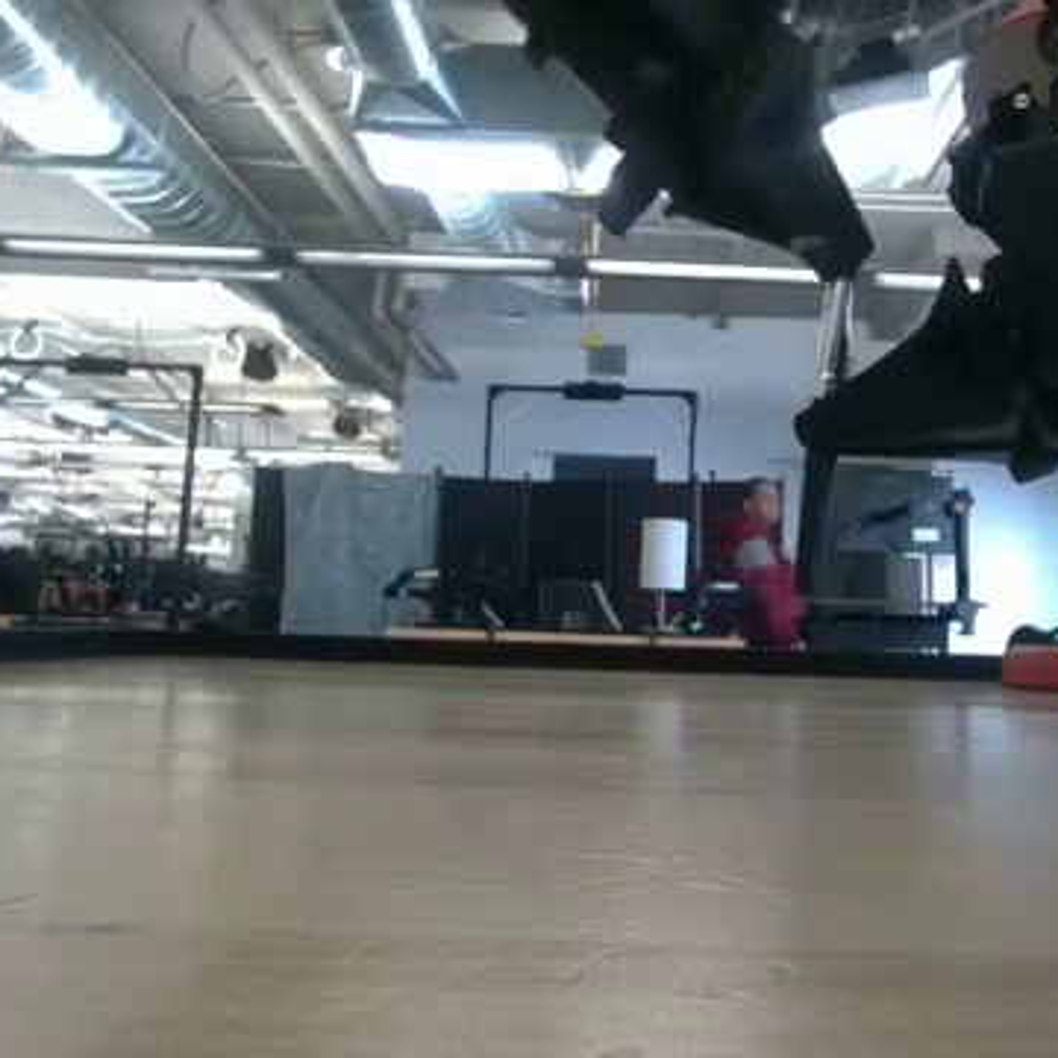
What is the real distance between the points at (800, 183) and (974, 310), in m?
0.086
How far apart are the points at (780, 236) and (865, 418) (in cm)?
8.4
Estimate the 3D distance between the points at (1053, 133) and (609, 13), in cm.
15.2
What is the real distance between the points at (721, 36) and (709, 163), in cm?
6.1
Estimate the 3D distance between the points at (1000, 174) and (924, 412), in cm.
8.9
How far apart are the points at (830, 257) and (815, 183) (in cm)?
3.1
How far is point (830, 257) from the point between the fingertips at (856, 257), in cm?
1.0
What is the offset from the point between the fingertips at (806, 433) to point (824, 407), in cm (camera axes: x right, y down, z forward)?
0.5, -0.8, -1.2
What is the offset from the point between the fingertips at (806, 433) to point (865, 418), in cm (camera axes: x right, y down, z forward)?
1.8, -0.3, -2.1
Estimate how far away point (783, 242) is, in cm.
37.3
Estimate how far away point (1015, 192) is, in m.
0.256
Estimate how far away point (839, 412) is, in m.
0.344
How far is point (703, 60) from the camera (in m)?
0.288
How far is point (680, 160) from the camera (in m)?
0.367
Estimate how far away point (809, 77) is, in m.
0.340
